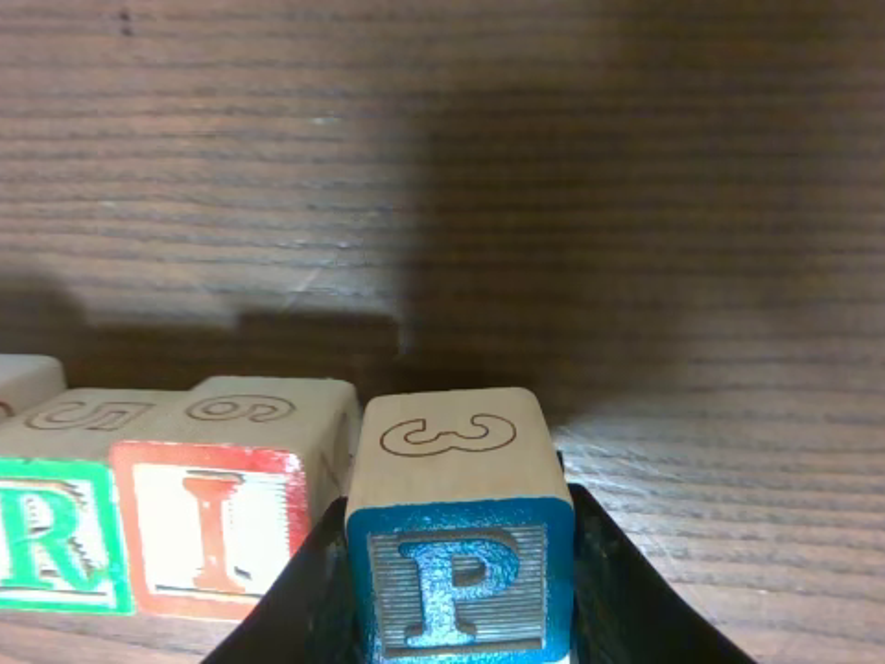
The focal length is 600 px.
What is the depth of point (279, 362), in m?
0.115
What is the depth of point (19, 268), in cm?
11.6
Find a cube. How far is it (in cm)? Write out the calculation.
Position in the image: (458, 509)
Opposite edges: (347, 525), (572, 525)
Apparent span = 572 - 347 = 225 px
Actual span ≈ 2.9 cm
Distance from the camera = focal length * actual span / apparent span = 600 * 2.9 / 225 = 7.7 cm
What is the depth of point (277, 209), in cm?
10.8
